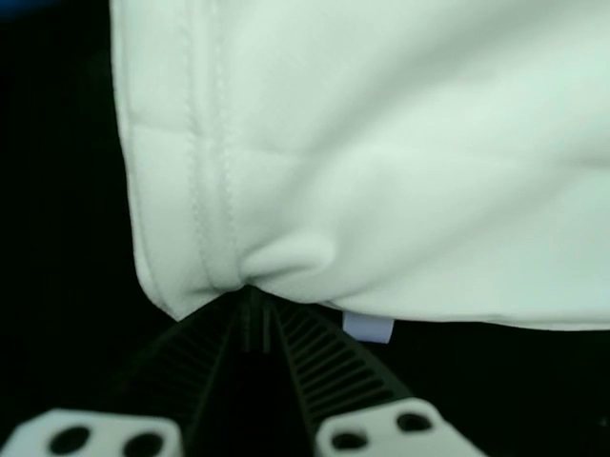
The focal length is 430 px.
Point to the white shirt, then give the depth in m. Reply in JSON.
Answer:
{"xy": [381, 143], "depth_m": 0.135}

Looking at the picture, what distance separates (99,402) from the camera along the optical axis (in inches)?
3.66

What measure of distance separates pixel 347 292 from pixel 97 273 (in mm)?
78

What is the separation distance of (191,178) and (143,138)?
17 millimetres

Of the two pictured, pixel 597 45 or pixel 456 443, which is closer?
pixel 456 443

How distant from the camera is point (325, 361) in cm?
10.6

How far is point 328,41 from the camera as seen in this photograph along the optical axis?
12.3 cm

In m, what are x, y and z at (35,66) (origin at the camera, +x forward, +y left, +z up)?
(0.106, 0.066, 0.040)

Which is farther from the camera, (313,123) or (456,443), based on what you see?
(313,123)

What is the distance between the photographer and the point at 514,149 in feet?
0.448

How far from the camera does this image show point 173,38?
0.389 feet

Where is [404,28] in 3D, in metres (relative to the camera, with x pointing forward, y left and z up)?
(0.123, -0.029, 0.057)

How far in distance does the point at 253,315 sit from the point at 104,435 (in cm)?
5.9

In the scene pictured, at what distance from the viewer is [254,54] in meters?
0.121

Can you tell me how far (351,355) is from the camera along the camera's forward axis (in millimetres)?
107

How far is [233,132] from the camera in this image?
0.126 meters

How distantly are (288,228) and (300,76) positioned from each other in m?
0.046
